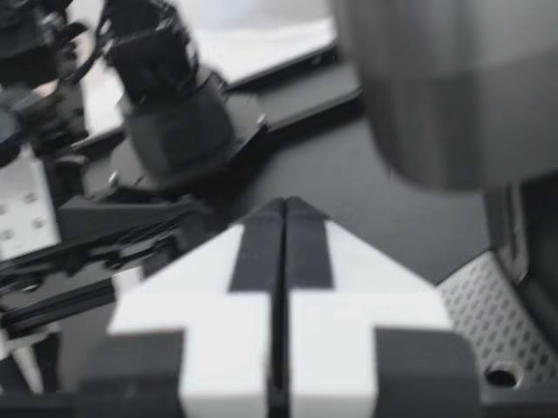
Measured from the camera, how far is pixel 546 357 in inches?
12.48

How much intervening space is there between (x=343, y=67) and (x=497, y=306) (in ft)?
1.721

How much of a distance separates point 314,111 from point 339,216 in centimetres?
20.7

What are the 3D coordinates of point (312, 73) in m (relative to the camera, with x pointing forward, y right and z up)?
(0.813, 0.052, 0.210)

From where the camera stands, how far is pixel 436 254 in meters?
0.452

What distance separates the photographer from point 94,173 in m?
0.757

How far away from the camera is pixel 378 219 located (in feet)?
1.662

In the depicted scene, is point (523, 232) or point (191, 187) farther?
point (191, 187)

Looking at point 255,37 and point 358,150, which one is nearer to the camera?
point 358,150

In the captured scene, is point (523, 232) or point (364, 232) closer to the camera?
point (523, 232)

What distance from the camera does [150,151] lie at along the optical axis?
63.2cm

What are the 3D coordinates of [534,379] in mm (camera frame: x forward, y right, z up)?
(311, 144, -91)

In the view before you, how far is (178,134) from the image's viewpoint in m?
0.617

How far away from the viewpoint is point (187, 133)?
0.620 meters

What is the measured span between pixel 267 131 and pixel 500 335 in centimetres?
40.8

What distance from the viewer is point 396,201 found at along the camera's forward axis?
52.2cm

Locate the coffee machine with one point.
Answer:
[435, 87]

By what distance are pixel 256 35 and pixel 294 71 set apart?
12.6 centimetres
